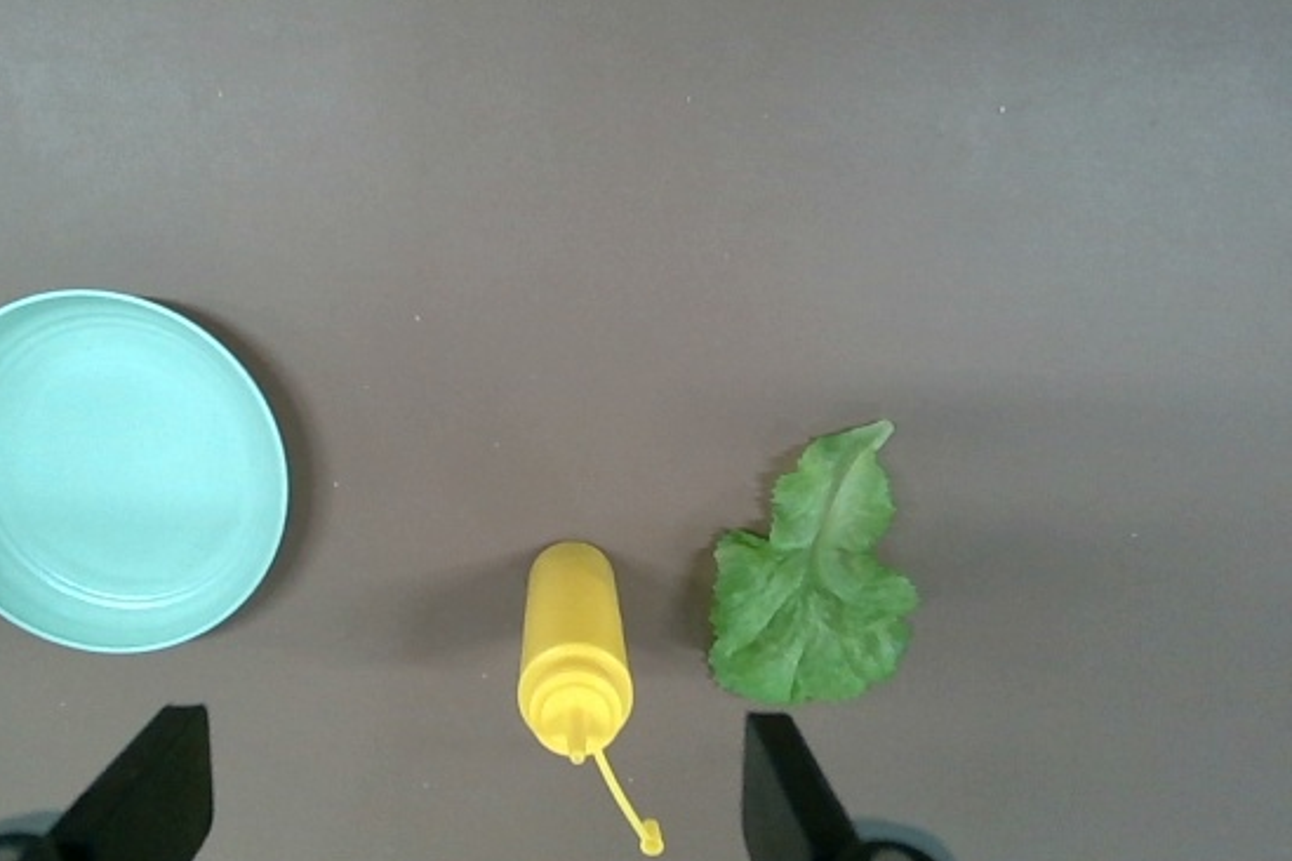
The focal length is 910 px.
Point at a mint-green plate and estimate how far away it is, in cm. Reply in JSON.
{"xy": [102, 469], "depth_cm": 49.7}
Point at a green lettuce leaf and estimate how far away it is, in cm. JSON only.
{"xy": [810, 586], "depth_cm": 49.8}
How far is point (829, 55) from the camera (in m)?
0.452
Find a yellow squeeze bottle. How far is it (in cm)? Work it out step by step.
Position in the image: (573, 645)
Edges: (522, 714), (633, 694)
Size in pixels = sqrt((633 - 522)^2 + (714 - 694)^2) = 113 px
Physical size ≈ 4.6 cm
Distance = focal length * physical size / size in pixels = 910 * 4.6 / 113 = 37.0 cm
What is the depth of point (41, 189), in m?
0.473
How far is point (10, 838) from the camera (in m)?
0.113
